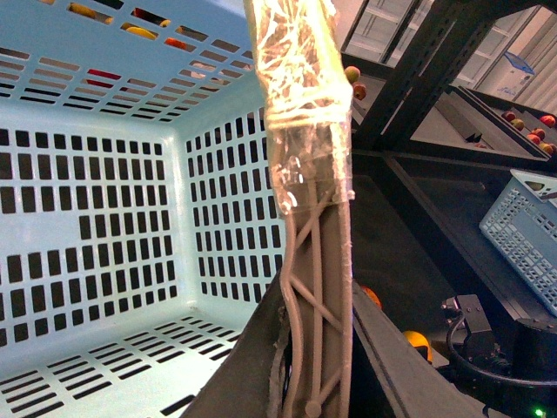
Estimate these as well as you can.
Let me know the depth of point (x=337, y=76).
Approximately 7.6 centimetres
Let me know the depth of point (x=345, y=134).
Approximately 7.5 centimetres
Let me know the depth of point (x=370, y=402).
Approximately 6.6 centimetres
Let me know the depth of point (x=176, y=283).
Approximately 36.3 centimetres
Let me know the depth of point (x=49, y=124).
Approximately 29.4 centimetres
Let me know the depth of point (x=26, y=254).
Approximately 28.1 centimetres
